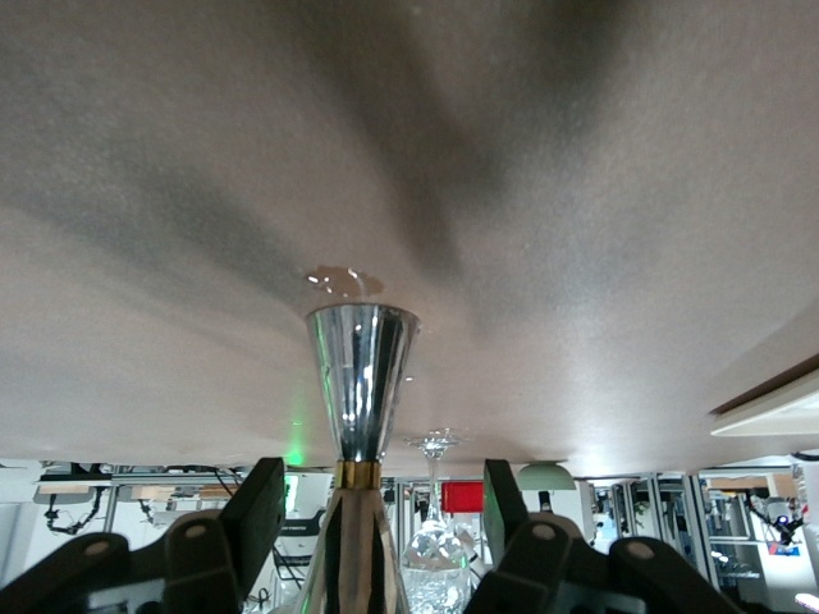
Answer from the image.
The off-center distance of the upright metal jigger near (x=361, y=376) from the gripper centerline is 0.7 centimeters left.
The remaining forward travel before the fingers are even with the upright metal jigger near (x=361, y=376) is 0.7 centimeters.
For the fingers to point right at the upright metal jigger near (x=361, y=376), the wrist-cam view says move up.
